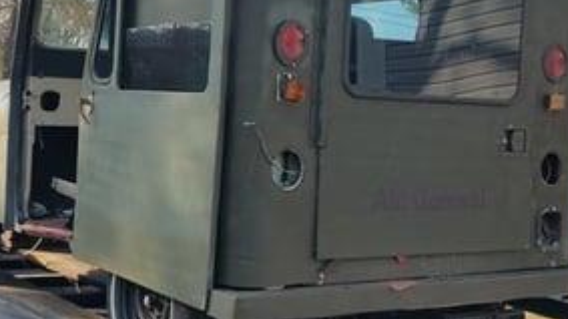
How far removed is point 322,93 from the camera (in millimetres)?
3715

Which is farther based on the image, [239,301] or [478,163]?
[478,163]

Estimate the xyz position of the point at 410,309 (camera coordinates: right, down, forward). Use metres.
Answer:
(0.45, 0.53, 4.00)

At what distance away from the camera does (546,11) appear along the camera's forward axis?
430 centimetres

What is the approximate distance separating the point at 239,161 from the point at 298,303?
501 millimetres

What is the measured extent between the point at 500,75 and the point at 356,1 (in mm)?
739

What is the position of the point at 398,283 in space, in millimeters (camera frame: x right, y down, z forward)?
(393, 430, 3885)

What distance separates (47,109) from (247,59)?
2.09 metres

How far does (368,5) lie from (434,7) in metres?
0.31

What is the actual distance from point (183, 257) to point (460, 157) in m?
1.10

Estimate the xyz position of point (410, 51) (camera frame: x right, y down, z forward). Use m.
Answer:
(0.45, -0.39, 3.98)

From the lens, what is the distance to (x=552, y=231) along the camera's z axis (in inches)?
173

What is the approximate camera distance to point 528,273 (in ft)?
14.0

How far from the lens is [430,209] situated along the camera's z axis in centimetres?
401

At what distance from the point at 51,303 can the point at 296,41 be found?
88.6 inches

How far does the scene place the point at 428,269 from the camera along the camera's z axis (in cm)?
404

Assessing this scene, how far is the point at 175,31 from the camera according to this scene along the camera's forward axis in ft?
12.8

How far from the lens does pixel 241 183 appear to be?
3600 mm

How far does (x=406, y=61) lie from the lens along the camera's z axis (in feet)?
13.0
